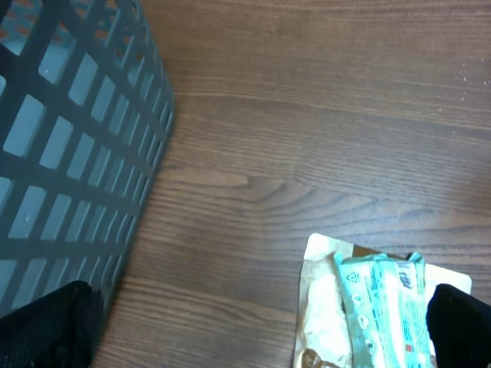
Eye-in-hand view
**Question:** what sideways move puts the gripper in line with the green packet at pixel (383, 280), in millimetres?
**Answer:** Right: 109 millimetres.

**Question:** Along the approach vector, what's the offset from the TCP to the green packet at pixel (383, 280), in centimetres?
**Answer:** 14.9 centimetres.

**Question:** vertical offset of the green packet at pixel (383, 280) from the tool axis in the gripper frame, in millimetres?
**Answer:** Down: 127 millimetres.

